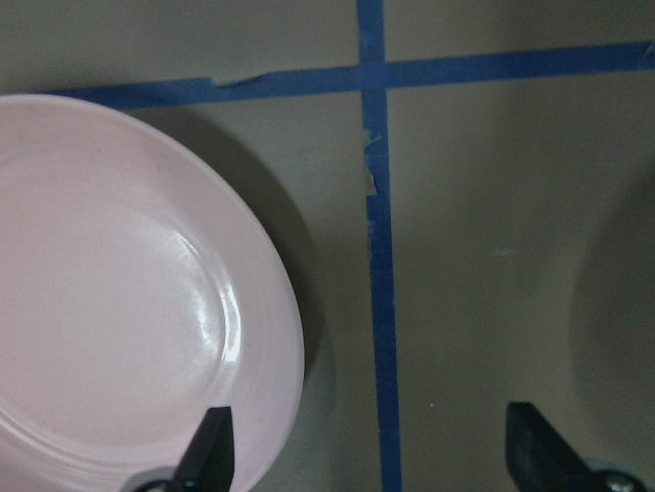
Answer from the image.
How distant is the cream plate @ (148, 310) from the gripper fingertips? 11.4 centimeters
